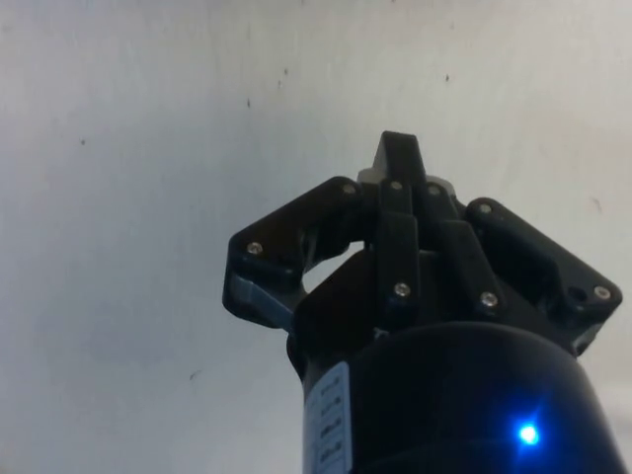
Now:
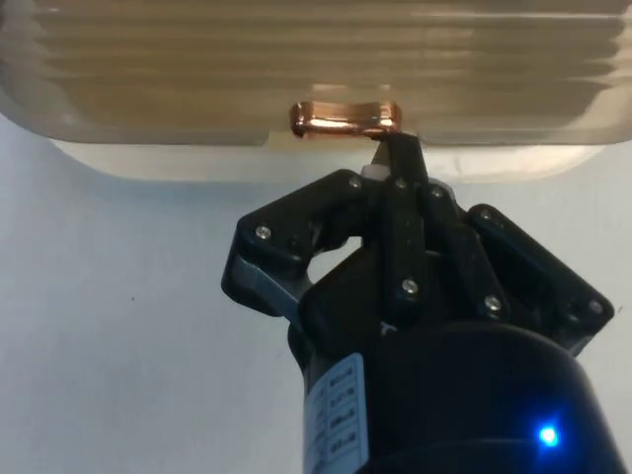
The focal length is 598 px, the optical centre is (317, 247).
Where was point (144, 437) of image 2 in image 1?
[110, 311]
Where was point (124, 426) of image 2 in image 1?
[85, 298]
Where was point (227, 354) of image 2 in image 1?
[200, 213]
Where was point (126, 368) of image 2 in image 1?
[78, 232]
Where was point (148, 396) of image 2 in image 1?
[109, 264]
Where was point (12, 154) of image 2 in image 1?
out of view
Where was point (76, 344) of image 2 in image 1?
[10, 201]
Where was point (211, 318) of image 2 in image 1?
[177, 169]
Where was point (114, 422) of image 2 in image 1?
[71, 294]
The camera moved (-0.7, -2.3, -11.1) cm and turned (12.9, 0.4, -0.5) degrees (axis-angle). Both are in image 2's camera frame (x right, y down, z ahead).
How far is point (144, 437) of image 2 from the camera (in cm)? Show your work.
In image 1: (110, 311)
Lens distortion: small
With the camera's turn undone = (110, 311) rotated by (-12.9, -0.4, 0.5) degrees = (93, 451)
Shift in x = 93 − 144 = -51 px
Pixels from centre = 93 − 317 = -224 px
Depth = (focal length × move right − pixels from centre × move ahead) / shift = (598 × (-0.7) − (-224) × (-11.1)) / (-51) = (-418.6 − 2486.4) / (-51) = -2905 / (-51) = 57.0 cm
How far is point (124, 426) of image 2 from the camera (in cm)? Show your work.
In image 1: (85, 298)
Lens distortion: small
With the camera's turn undone = (85, 298) rotated by (-12.9, -0.4, 0.5) degrees = (68, 437)
Shift in x = 68 − 124 = -56 px
Pixels from centre = 68 − 317 = -249 px
Depth = (focal length × move right − pixels from centre × move ahead) / shift = (598 × (-0.7) − (-249) × (-11.1)) / (-56) = (-418.6 − 2763.9) / (-56) = -3182.5 / (-56) = 56.8 cm
